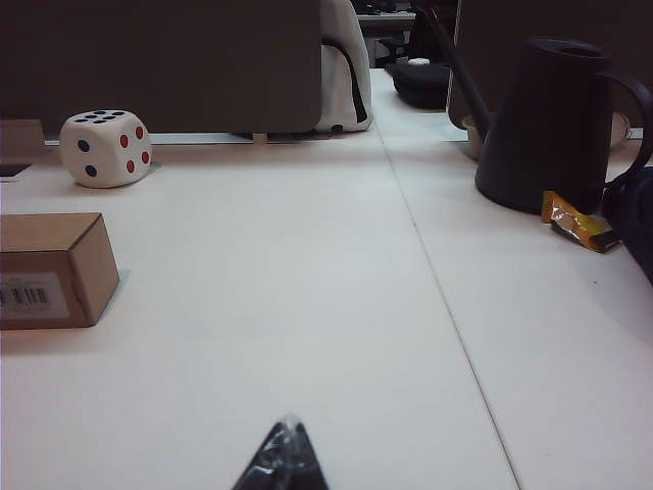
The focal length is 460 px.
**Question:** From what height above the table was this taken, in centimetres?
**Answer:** 22.9 cm

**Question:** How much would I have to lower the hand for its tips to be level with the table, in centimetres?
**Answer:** 15.0 cm

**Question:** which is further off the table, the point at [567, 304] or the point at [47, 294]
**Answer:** The point at [47, 294]

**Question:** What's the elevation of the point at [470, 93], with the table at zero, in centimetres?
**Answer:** 10.0 cm

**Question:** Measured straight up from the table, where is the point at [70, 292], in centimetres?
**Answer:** 3.3 cm

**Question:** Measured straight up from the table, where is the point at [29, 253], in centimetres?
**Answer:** 6.5 cm

